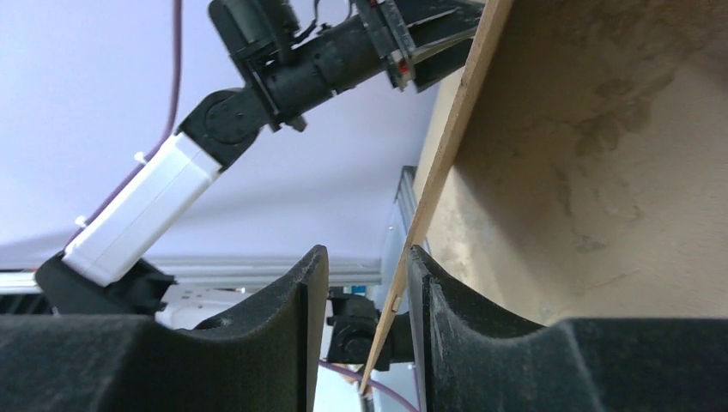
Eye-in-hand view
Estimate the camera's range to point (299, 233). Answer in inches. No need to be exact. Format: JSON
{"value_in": 30}
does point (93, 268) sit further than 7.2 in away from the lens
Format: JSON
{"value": true}
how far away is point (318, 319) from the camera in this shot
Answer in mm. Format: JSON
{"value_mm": 119}
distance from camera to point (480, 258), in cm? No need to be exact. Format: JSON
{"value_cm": 39}
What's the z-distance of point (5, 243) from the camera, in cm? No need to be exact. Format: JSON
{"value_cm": 70}
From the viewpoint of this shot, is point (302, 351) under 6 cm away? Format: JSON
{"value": false}
